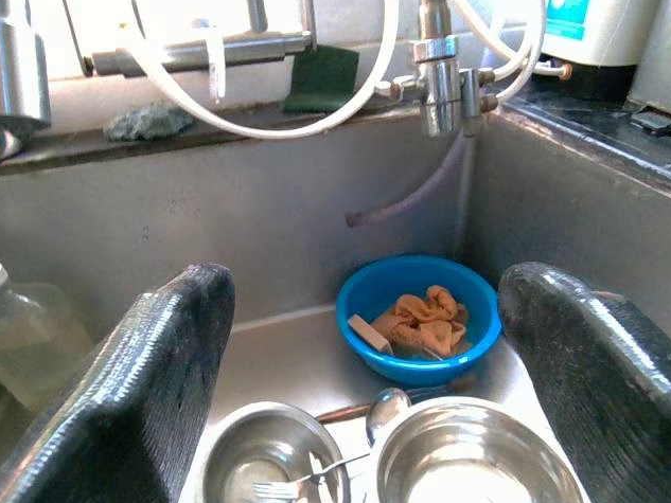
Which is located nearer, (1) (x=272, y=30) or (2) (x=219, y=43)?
(2) (x=219, y=43)

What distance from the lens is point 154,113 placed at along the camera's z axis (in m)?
0.356

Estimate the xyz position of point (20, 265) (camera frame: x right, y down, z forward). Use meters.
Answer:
(-0.282, 0.012, 0.378)

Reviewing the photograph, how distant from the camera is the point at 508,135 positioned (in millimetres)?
372

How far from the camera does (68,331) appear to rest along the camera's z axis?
1.244 feet

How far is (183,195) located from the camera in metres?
0.385

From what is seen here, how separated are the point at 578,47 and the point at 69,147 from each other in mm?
444

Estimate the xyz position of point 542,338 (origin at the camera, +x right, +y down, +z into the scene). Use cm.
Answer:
(4.2, 1.7, 8.4)

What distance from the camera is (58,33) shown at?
1.156 feet

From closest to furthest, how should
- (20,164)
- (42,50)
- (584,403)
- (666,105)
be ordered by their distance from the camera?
(584,403), (42,50), (666,105), (20,164)

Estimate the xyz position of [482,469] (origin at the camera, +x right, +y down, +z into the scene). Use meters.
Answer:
(0.113, 0.167, 0.320)

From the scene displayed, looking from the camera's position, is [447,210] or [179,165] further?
[447,210]

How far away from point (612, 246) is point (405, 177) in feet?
0.666

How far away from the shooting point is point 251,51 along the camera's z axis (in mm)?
347

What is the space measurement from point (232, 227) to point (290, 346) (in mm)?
147

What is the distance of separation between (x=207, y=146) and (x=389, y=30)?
0.201 meters

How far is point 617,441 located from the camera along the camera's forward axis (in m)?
0.064

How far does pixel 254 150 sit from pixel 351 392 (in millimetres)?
246

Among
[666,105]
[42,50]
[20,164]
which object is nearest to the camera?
[42,50]

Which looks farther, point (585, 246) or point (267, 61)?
point (267, 61)

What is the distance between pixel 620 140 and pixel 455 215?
0.194 m

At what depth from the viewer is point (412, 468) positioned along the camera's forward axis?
0.321 meters

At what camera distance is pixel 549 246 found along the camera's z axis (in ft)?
1.146
